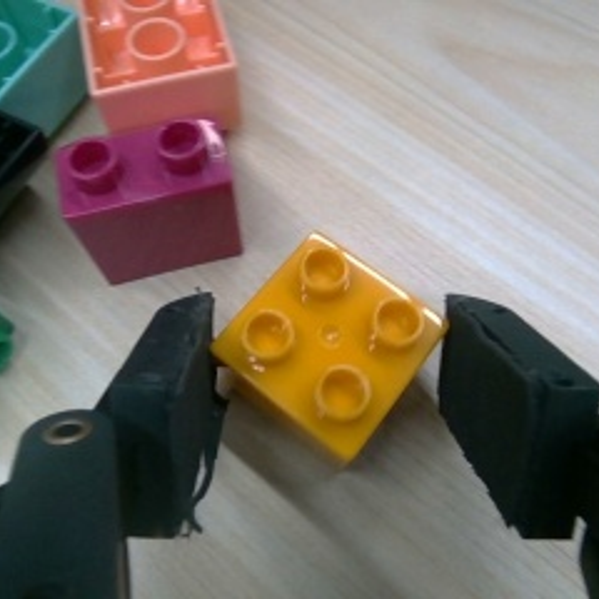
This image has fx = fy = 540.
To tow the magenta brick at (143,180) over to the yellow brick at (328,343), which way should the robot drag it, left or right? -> right
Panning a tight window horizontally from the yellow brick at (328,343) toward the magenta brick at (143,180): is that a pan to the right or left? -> left
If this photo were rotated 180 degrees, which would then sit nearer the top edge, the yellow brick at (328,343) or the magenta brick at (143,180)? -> the yellow brick
